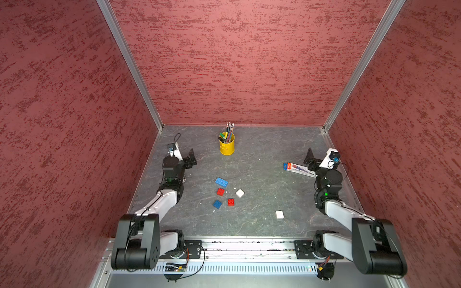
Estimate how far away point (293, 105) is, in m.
1.12
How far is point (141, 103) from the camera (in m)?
1.04
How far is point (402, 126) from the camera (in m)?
0.71
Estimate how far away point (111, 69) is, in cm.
78.0
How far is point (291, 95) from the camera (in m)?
1.06
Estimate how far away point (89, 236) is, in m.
0.67
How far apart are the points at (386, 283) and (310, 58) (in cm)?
104.6
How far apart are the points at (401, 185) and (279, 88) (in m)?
0.72
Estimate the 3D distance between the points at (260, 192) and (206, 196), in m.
0.28
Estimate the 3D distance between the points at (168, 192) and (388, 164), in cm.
92.7
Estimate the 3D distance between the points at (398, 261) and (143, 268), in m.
0.61
